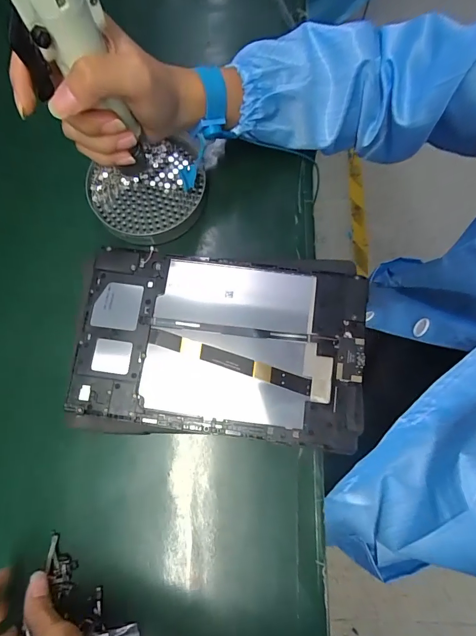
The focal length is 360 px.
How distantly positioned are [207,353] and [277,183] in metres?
0.197

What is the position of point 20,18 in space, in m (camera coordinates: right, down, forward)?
(-0.116, -0.156, 0.201)

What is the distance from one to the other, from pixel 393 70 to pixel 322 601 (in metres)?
0.448

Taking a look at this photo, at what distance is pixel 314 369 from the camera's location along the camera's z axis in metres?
0.302

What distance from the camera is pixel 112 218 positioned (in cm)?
35.6

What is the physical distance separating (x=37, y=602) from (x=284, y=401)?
0.770 ft

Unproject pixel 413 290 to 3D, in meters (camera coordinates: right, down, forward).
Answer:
(0.200, -0.028, 0.429)

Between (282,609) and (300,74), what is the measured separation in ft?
1.415

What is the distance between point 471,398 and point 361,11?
126.7cm

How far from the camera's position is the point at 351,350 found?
0.305m

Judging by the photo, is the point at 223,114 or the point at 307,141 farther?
the point at 307,141

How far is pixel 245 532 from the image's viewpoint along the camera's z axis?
290mm

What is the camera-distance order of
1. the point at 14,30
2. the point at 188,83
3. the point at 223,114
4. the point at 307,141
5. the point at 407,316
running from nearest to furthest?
the point at 14,30, the point at 188,83, the point at 223,114, the point at 307,141, the point at 407,316

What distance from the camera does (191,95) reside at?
0.287 m

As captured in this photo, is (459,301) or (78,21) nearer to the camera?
(78,21)

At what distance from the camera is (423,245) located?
1.047 meters

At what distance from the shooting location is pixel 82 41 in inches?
8.58

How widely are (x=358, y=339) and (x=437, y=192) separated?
2.860 feet

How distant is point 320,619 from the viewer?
10.42 inches

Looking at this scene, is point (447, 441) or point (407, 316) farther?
point (407, 316)

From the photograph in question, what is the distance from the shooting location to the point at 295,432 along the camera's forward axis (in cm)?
28.7

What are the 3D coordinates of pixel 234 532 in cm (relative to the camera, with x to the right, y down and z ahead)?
(-0.3, 17.9, 28.9)

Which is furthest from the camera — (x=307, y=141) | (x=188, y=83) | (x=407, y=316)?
(x=407, y=316)
